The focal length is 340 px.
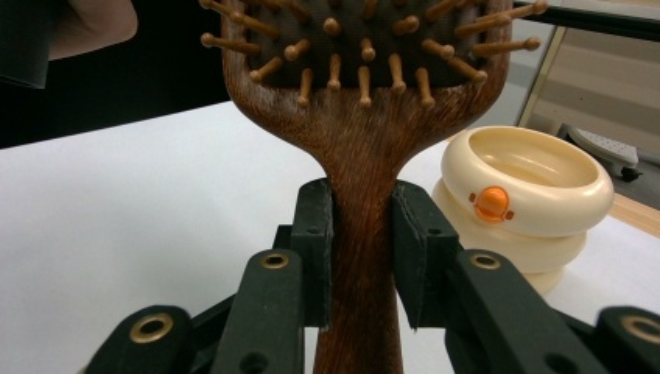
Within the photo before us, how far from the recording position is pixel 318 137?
0.292ft

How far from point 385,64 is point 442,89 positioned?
0.016 m

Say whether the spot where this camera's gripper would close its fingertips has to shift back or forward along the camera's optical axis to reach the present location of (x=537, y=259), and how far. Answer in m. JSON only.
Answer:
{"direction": "forward", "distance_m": 0.097}

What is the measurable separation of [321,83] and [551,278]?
0.230 m

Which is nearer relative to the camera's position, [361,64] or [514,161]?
[361,64]

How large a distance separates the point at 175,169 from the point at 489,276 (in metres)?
0.357

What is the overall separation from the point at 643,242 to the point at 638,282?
0.197 feet

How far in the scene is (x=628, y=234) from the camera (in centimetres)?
31.1

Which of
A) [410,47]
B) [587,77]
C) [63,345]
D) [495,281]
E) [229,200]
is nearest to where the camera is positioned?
[495,281]

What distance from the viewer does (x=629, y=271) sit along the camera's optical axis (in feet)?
0.898

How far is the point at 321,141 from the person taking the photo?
0.089m

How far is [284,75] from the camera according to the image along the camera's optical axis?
0.087 metres

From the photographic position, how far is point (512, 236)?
0.205 m

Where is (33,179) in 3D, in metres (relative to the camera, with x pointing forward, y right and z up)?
(0.331, -0.292, 0.007)

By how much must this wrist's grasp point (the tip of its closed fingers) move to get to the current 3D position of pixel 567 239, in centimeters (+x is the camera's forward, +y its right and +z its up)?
(9.4, 13.8, -2.6)

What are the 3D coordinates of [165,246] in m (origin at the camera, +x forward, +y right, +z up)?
(0.271, -0.131, -0.048)

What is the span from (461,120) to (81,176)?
15.00 inches

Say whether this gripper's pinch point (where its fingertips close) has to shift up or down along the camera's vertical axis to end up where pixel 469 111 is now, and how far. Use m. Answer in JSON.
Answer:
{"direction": "up", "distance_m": 0.026}

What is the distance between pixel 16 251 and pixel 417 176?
1.188 ft

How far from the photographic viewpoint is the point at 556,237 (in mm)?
204

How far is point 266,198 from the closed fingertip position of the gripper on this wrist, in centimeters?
22.7

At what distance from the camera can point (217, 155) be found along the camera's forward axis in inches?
15.29

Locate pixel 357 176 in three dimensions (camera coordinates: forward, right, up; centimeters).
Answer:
(8.9, 0.7, 0.3)

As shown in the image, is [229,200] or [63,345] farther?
[229,200]

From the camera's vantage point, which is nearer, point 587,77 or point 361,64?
point 361,64

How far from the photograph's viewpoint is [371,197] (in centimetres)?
8.9

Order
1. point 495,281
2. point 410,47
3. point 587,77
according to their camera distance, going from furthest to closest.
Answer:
1. point 587,77
2. point 410,47
3. point 495,281
